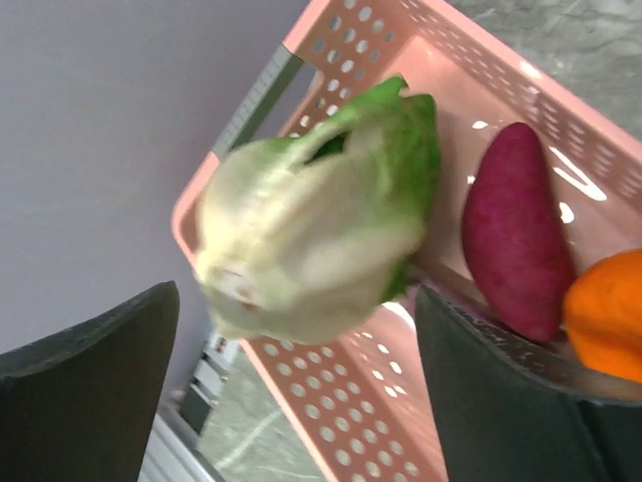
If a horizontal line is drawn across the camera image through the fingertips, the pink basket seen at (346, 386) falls below it.
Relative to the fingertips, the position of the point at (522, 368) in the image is lower.
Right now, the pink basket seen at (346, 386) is 16 cm from the gripper tips.
